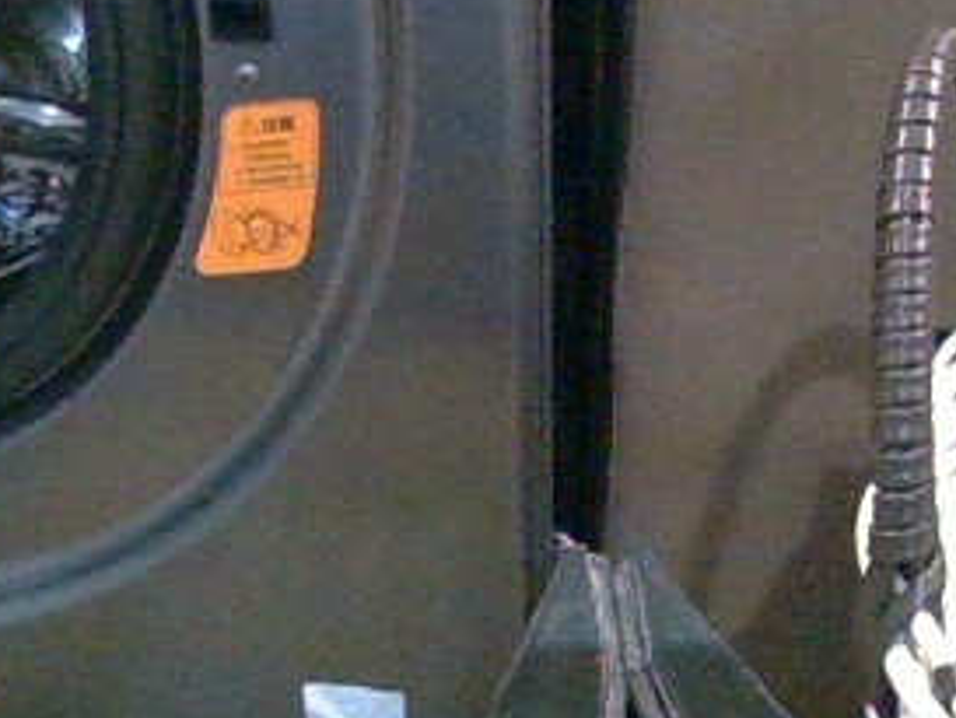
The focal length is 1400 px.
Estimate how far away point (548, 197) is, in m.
0.454
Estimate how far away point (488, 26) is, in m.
0.415
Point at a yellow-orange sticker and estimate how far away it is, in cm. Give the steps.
Location: (271, 145)
Edge pixels: (219, 182), (316, 197)
Size in pixels = √((316 - 219)² + (197 - 182)²) = 98 px
Physical size ≈ 3.2 cm
Depth = focal length · physical size / size in pixels = 1400 · 3.2 / 98 = 45.7 cm
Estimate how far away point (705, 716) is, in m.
0.078
